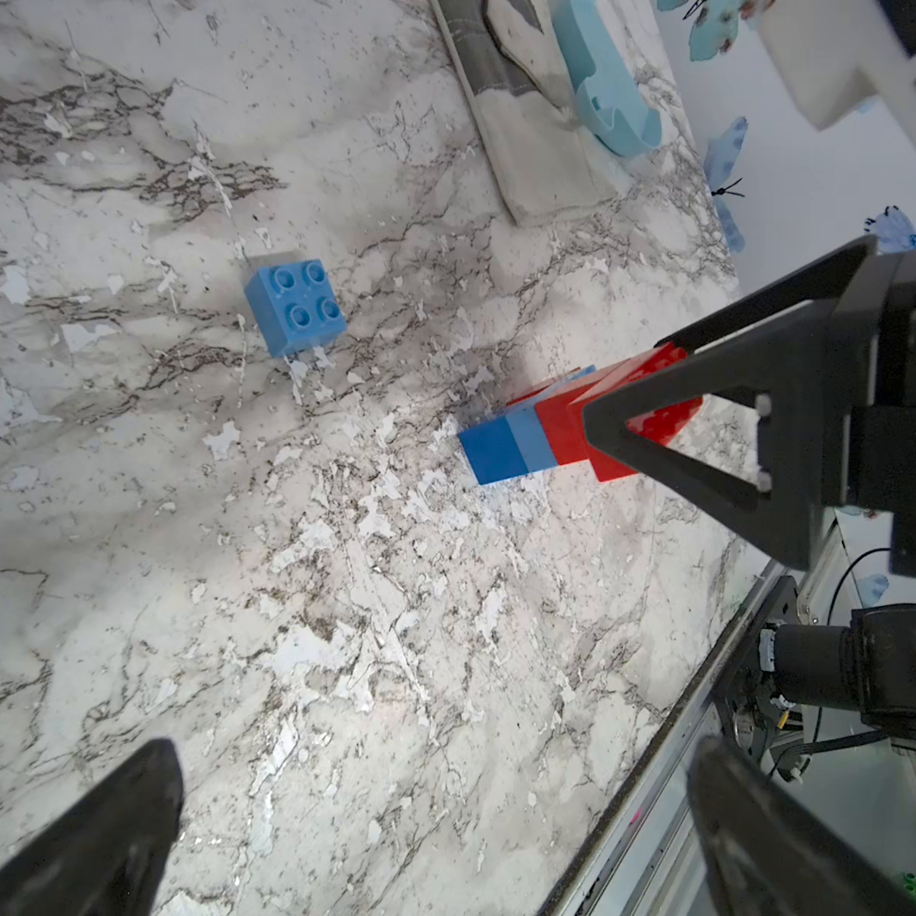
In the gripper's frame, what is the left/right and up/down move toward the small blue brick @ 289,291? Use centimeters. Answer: left by 5.8 cm; up by 5.1 cm
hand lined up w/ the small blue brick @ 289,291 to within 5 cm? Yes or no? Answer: no
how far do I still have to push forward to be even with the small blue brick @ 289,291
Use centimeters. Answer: 16.6 cm
